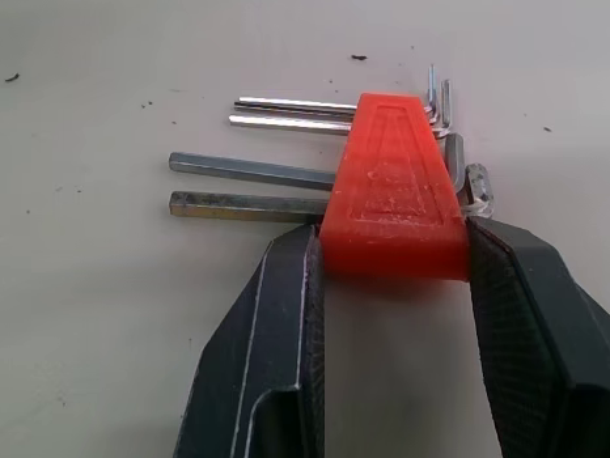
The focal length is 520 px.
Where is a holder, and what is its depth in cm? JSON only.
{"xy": [395, 189], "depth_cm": 9.9}
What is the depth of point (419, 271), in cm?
9.3
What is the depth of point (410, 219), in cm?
9.4
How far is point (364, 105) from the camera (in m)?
0.125
